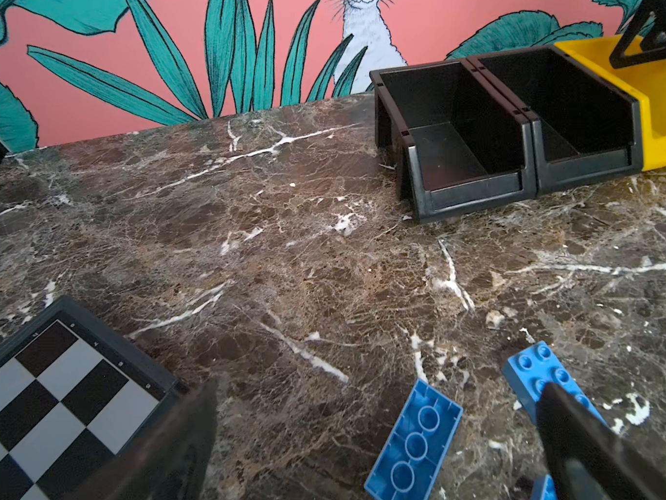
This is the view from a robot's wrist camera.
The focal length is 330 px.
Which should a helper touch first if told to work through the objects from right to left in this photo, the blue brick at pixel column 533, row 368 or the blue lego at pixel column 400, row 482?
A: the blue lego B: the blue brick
B
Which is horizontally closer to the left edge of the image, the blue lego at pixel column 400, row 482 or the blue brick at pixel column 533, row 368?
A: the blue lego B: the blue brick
A
